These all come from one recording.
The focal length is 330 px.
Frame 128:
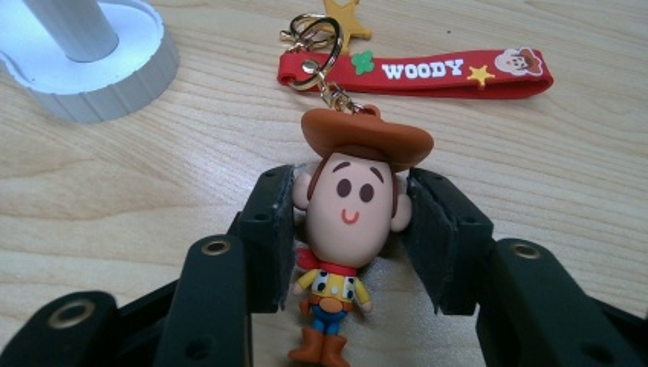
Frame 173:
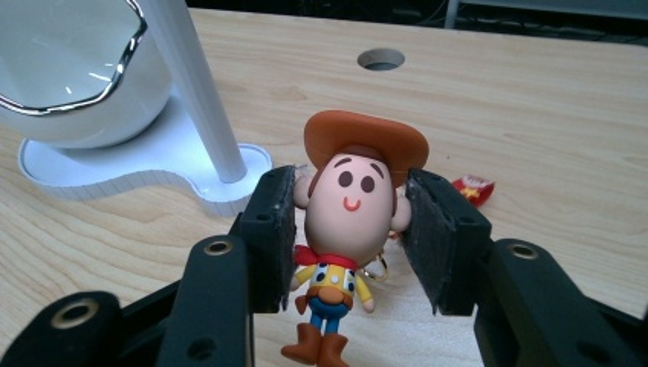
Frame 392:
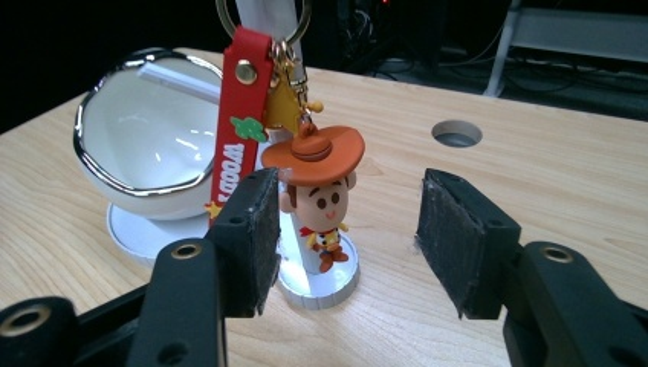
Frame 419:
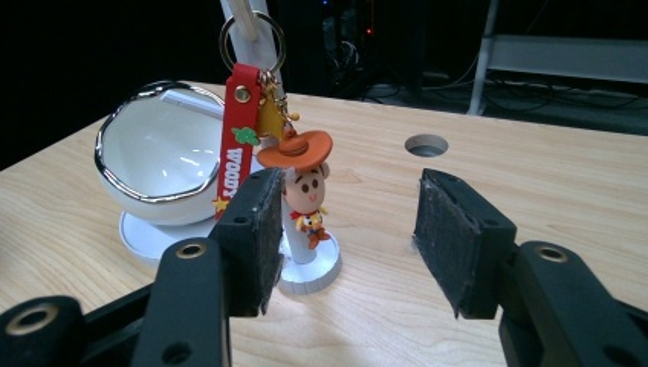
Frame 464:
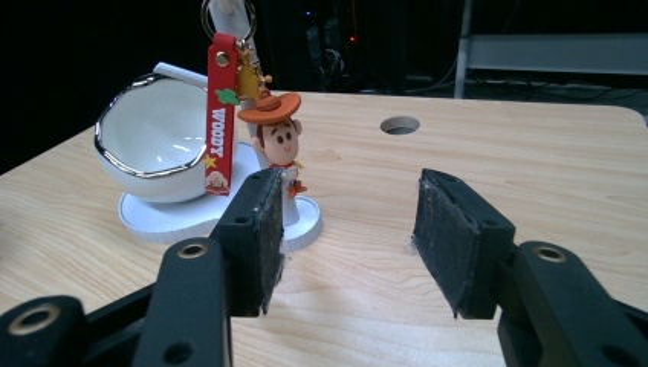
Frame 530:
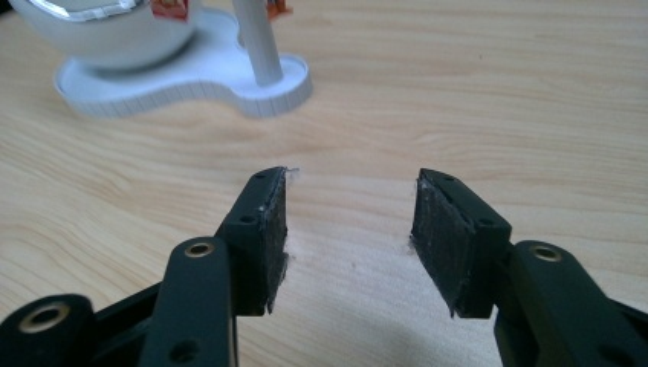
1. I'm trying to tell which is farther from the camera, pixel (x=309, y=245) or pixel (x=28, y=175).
I'd go with pixel (x=28, y=175).
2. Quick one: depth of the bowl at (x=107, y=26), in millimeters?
226 mm, roughly.
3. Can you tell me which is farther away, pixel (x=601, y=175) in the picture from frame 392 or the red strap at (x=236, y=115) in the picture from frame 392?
Pixel (x=601, y=175) in the picture from frame 392.
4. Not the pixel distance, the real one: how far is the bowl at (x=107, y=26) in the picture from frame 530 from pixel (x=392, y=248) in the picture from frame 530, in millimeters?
237 mm
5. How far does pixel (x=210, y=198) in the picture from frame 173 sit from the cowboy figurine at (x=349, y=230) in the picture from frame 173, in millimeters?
They're about 169 mm apart.
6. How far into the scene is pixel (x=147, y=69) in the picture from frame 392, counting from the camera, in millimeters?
It's roughly 127 mm from the lens.
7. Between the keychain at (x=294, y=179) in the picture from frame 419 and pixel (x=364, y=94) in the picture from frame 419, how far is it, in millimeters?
About 1823 mm apart.
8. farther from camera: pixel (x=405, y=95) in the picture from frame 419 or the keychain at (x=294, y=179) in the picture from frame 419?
I'd go with pixel (x=405, y=95) in the picture from frame 419.
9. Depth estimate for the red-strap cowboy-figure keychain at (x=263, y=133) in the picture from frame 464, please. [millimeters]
Roughly 210 mm.
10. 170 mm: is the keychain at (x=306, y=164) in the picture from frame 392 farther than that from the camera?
no
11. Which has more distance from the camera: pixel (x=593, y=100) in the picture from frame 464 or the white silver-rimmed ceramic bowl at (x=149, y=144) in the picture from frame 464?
It's pixel (x=593, y=100) in the picture from frame 464.
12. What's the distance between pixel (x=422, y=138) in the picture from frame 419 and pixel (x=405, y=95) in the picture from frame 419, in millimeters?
roughly 1524 mm
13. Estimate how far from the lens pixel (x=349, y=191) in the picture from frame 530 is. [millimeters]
178 mm, roughly.
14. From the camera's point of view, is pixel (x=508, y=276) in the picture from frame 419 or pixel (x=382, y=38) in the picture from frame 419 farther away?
Probably pixel (x=382, y=38) in the picture from frame 419.
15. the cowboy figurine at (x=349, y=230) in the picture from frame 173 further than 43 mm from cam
yes
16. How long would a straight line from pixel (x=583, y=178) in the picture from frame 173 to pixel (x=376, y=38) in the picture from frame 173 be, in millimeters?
Around 257 mm.
